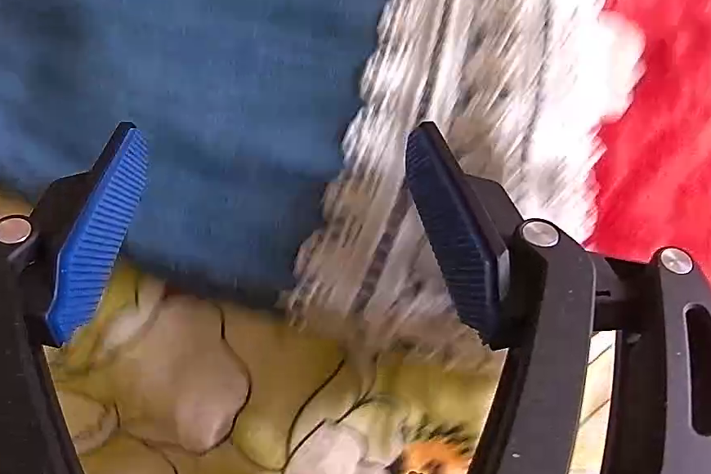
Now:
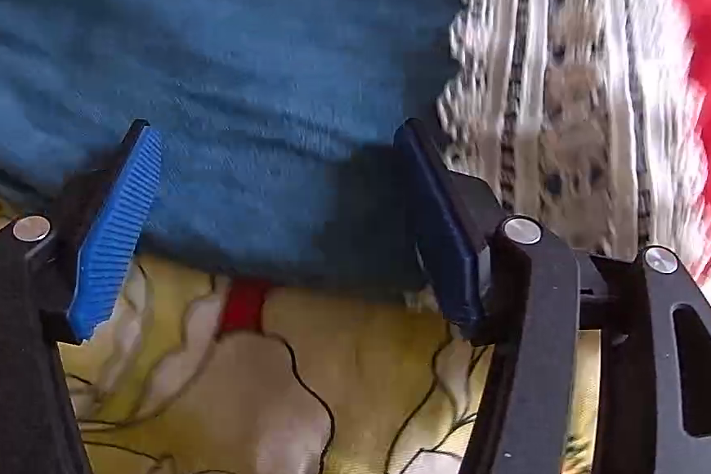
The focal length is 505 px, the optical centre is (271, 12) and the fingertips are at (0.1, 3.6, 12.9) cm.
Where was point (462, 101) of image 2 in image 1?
[365, 139]
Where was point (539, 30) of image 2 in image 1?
[451, 73]
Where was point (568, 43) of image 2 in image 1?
[477, 88]
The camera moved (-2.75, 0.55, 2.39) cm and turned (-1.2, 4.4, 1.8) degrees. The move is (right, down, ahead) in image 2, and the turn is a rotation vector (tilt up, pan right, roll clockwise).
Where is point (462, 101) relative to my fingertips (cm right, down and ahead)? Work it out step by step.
Same point in image 1: (365, 139)
Lens distortion: small
Corrected for the turn = (365, 139) rotated by (1.2, -4.4, -1.8) degrees = (329, 124)
Shift in x = 329 - 462 = -133 px
Pixels from centre = 329 - 271 = 58 px
Depth = (focal length * move right - pixels from centre * move ahead) / shift = (505 * (-2.75) - 58 * 2.39) / (-133) = (-1388.75 - 138.62) / (-133) = -1527.37 / (-133) = 11.5 cm
Right of the camera ≈ 4.6 cm
Down from the camera ≈ 2.2 cm
Offset = (right, down, depth) - fingertips = (4.6, 2.2, 11.5) - (0.1, 3.6, 12.9) = (4.5, -1.4, -1.4) cm
Between the fingers? no
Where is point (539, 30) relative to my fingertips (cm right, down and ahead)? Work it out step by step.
Same point in image 1: (451, 73)
Lens distortion: too large to triangulate
Depth by eye ≈ 12.1 cm
Right of the camera ≈ 7.2 cm
Down from the camera ≈ 0.5 cm
Offset = (right, down, depth) - fingertips = (7.2, 0.5, 12.1) - (0.1, 3.6, 12.9) = (7.1, -3.1, -0.8) cm
Between the fingers? no
